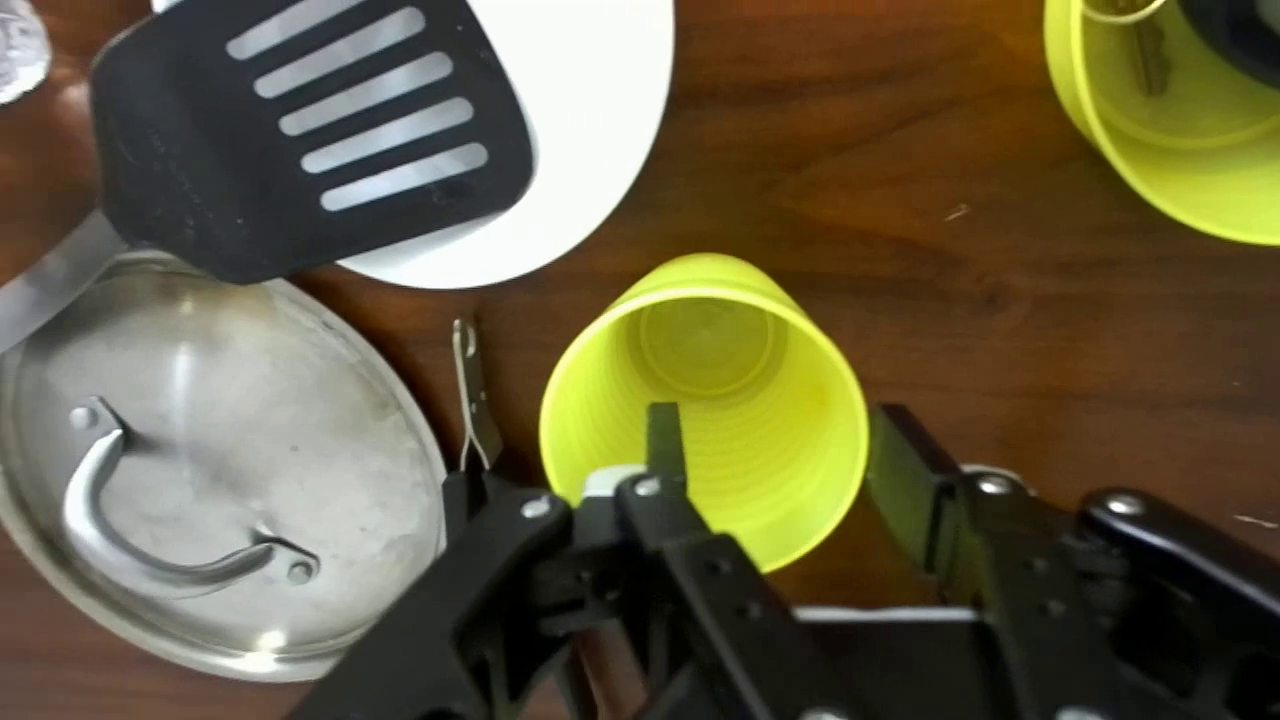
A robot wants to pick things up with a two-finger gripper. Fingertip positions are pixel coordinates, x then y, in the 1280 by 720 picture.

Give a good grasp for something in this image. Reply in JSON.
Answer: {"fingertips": [[440, 410], [523, 408]]}

